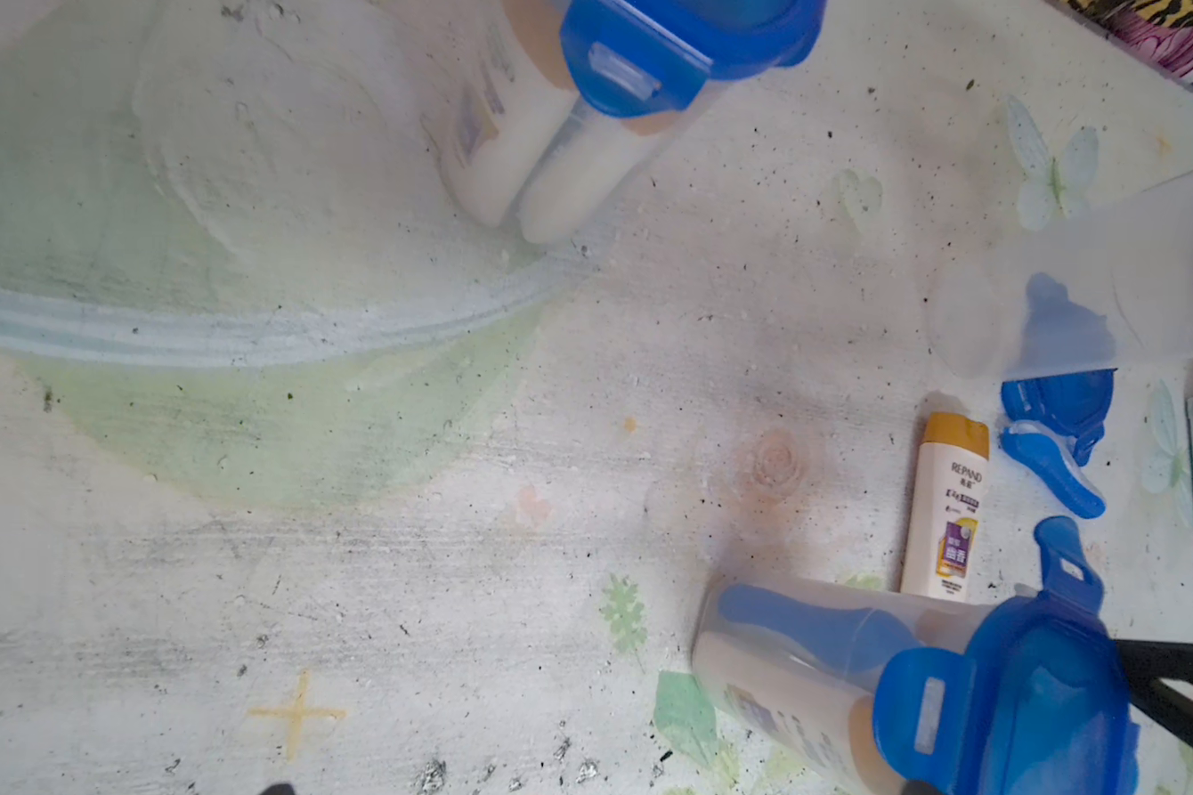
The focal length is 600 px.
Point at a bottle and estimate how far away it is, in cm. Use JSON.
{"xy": [953, 463], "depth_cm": 34.3}
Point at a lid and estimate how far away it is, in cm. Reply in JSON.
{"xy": [667, 28], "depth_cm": 12.9}
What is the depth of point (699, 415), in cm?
30.1
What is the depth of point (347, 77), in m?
0.237
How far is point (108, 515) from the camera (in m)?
0.205
